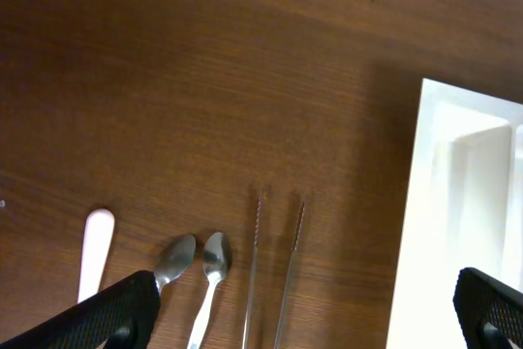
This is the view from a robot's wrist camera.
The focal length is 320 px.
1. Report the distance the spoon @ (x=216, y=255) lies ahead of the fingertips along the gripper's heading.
146 mm
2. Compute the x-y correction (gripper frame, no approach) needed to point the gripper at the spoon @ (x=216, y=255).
Left: 81 mm, down: 112 mm
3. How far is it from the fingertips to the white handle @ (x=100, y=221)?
252 mm
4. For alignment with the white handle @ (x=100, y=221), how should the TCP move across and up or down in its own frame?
Left: 181 mm, down: 83 mm
